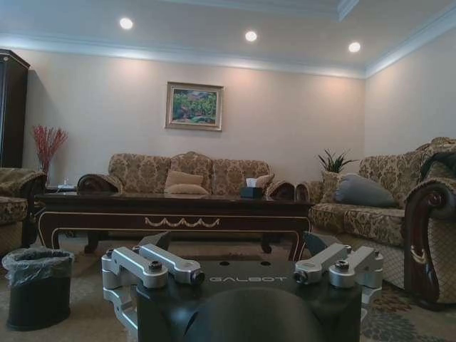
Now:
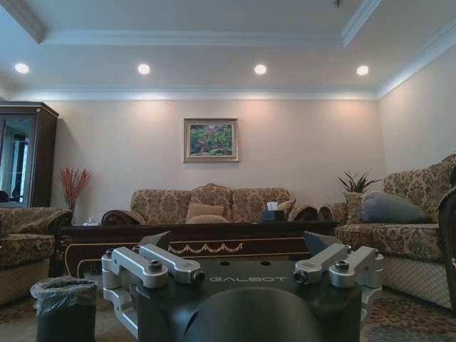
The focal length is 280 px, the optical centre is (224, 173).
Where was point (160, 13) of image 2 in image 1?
out of view
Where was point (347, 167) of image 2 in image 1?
[327, 144]
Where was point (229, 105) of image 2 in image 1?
[216, 72]
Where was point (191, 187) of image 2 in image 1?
[171, 153]
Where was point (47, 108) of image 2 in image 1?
[16, 58]
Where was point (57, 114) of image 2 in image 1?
[28, 65]
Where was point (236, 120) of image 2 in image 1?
[222, 88]
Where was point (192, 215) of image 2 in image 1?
[171, 183]
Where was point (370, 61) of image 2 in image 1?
[363, 38]
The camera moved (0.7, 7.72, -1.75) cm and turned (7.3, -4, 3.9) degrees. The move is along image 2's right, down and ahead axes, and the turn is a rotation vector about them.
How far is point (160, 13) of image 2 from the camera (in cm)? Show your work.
Same point in image 1: out of view, so can't triangulate
Depth by eye ≈ 288.1 cm
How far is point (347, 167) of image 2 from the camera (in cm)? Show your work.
Same point in image 1: (327, 144)
Lens distortion: small
With the camera's turn undone = (327, 144) rotated by (-7.3, 4, -3.9) degrees = (348, 172)
Shift in y = 172 − 167 = 5 px, too small to triangulate
Depth by eye ≈ 412.9 cm
